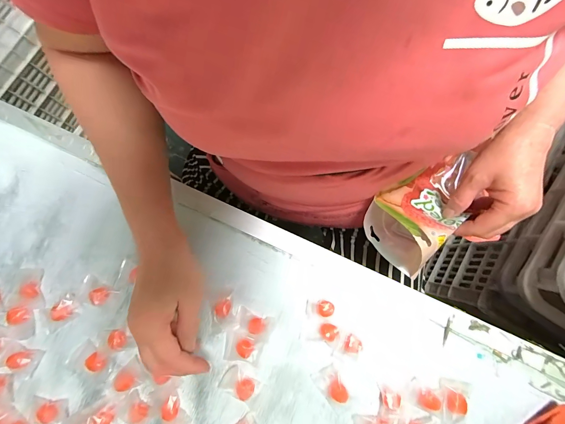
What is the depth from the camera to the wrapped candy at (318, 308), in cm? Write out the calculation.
Edge pixels: (306, 304), (334, 310)
Actual size parallel to the image plane ≈ 3.5 cm
Apparent size = sqrt((334 - 306)^2 + (310 - 304)^2) = 29 px
Focal length ≈ 300 px
Distance = focal length * actual size / apparent size = 300 * 3.5 / 29 = 36.2 cm
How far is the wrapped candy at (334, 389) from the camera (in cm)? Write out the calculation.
Edge pixels: (321, 368), (346, 408)
Actual size parallel to the image plane ≈ 5.4 cm
Apparent size = sqrt((346 - 321)^2 + (408 - 368)^2) = 47 px
Distance = focal length * actual size / apparent size = 300 * 5.4 / 47 = 34.5 cm
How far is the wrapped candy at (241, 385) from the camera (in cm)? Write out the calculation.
Edge pixels: (224, 372), (256, 393)
Actual size parallel to the image plane ≈ 4.5 cm
Apparent size = sqrt((256 - 224)^2 + (393 - 372)^2) = 38 px
Distance = focal length * actual size / apparent size = 300 * 4.5 / 38 = 35.5 cm
